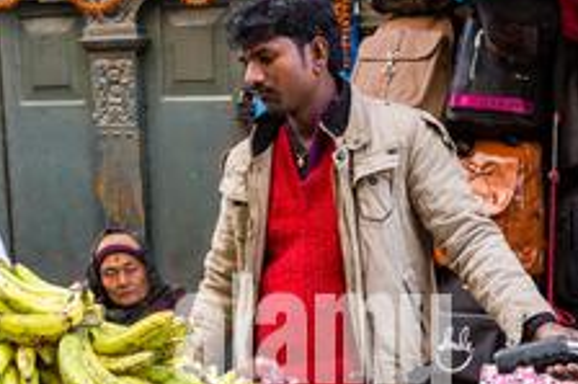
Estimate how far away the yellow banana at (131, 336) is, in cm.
314.8
